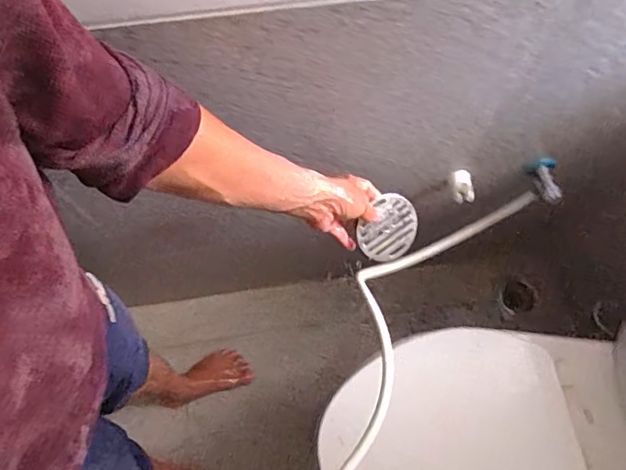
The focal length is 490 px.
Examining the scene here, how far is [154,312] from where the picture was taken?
1163 millimetres

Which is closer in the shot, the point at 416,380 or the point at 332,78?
the point at 332,78

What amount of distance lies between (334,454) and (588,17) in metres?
0.66

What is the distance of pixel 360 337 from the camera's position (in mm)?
1137

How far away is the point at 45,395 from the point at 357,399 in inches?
21.68

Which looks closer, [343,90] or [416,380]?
[343,90]

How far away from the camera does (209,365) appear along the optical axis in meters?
1.13

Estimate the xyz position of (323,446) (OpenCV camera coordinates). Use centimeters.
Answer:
(1.6, 32.7, 76.4)

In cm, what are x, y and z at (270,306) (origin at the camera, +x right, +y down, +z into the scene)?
(-10.2, 17.0, 117.9)

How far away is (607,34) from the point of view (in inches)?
19.69

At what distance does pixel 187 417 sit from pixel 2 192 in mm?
976

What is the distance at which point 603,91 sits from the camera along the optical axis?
1.940 ft

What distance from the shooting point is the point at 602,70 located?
556 mm

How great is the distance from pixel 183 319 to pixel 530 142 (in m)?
0.84

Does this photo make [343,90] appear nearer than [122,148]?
No

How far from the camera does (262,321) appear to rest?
46.28 inches

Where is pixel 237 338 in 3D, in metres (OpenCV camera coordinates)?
(-0.178, 0.243, 1.167)

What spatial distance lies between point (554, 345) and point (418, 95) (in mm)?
528

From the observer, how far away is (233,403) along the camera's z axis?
3.666 feet

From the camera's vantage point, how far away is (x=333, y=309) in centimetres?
115.6

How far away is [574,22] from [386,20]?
0.19 metres

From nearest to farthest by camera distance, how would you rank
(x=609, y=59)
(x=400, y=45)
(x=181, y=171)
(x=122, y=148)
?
(x=122, y=148) → (x=181, y=171) → (x=400, y=45) → (x=609, y=59)

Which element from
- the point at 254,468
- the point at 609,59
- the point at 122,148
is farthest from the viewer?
the point at 254,468
